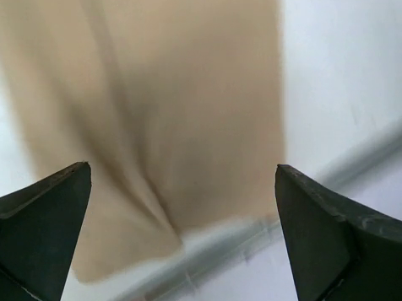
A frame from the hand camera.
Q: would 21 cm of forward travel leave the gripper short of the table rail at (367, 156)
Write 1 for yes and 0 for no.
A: 0
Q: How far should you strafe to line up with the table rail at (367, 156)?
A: right by 17.7 cm
